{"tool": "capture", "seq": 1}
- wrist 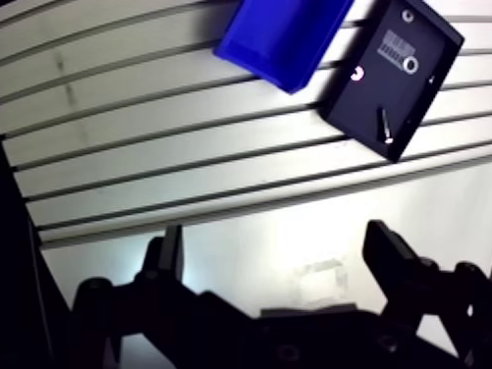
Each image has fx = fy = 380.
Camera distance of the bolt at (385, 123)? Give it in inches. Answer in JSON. {"estimate_in": 19.0}
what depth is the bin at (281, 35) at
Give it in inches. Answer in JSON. {"estimate_in": 17.2}
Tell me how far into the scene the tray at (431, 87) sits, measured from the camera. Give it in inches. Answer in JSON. {"estimate_in": 18.4}
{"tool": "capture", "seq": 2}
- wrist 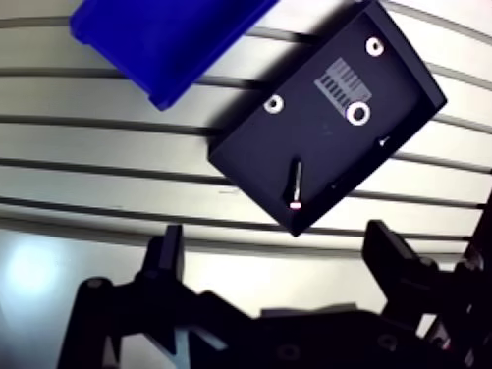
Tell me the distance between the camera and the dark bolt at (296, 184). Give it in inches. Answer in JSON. {"estimate_in": 14.4}
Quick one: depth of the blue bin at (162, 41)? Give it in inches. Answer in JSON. {"estimate_in": 12.3}
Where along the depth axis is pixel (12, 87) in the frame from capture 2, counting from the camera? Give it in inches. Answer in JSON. {"estimate_in": 12.3}
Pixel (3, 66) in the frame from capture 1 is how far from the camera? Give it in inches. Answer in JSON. {"estimate_in": 15.8}
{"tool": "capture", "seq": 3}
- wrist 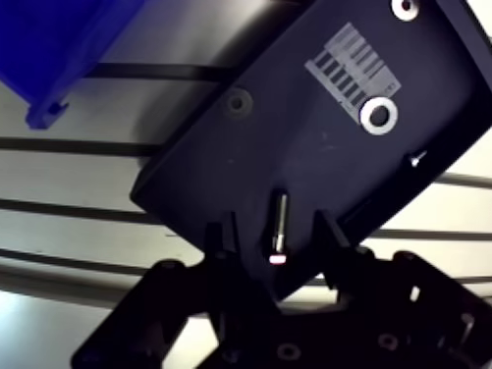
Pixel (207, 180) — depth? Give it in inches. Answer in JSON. {"estimate_in": 9.0}
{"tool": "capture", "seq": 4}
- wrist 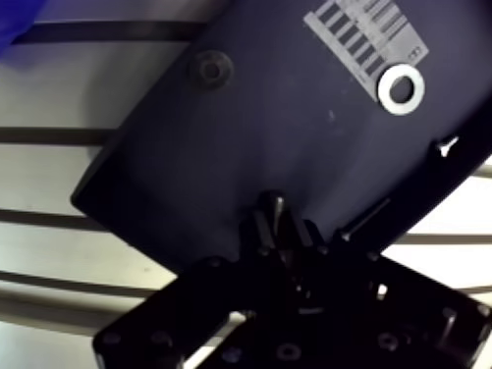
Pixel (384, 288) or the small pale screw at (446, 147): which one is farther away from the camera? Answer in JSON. {"estimate": "small pale screw at (446, 147)"}
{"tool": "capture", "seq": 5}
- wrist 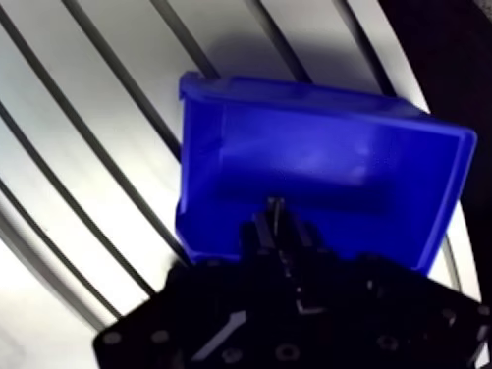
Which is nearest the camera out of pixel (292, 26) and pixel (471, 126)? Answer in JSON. {"estimate": "pixel (292, 26)"}
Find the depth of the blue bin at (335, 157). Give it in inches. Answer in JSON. {"estimate_in": 10.5}
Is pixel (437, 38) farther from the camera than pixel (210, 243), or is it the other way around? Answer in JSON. {"estimate": "pixel (437, 38)"}
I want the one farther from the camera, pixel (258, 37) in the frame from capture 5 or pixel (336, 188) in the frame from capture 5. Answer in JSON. {"estimate": "pixel (336, 188) in the frame from capture 5"}
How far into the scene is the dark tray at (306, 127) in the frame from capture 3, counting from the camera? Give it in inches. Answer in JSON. {"estimate_in": 8.5}
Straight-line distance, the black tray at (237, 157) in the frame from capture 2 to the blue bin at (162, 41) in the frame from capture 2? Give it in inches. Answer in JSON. {"estimate_in": 5.1}
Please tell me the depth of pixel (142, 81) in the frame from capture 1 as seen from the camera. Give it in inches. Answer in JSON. {"estimate_in": 17.3}
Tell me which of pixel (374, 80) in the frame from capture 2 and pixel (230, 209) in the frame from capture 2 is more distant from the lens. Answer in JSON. {"estimate": "pixel (230, 209) in the frame from capture 2"}
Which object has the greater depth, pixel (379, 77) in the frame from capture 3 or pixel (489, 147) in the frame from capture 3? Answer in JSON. {"estimate": "pixel (489, 147) in the frame from capture 3"}
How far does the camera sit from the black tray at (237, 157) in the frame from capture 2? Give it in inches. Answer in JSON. {"estimate_in": 14.2}
